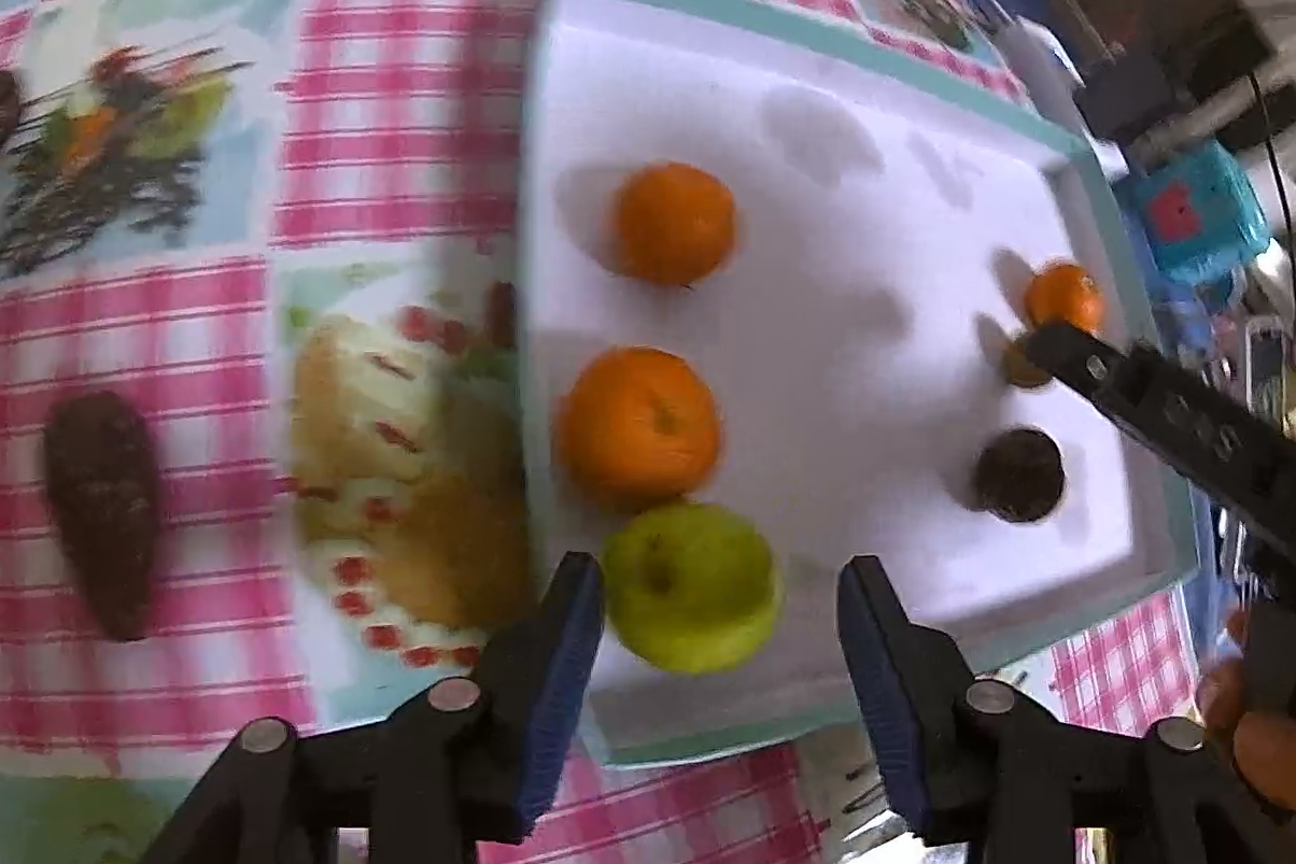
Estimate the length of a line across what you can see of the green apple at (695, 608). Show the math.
Real span ≈ 3.9 cm
Endpoints: (680, 500), (705, 674)
Apparent span = √((705 − 680)² + (674 − 500)²) = 176 px
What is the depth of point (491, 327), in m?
0.167
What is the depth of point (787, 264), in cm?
21.3
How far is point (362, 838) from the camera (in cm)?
11.5
